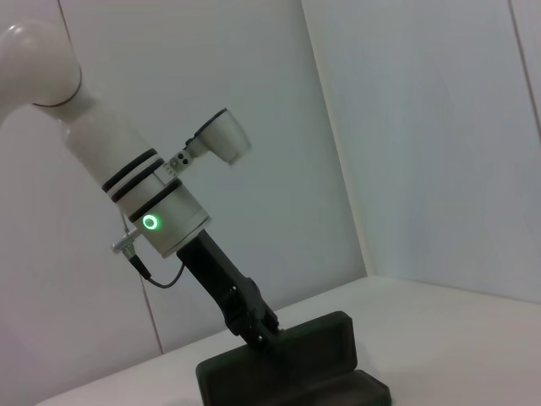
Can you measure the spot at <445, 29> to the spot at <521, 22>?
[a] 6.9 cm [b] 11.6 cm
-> b
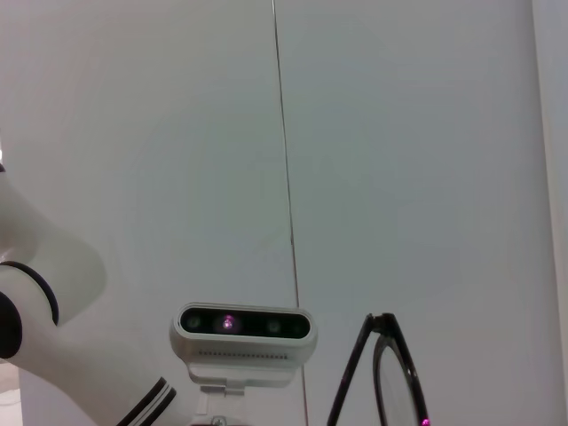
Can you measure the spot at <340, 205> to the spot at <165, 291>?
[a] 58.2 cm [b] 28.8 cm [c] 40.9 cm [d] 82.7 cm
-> b
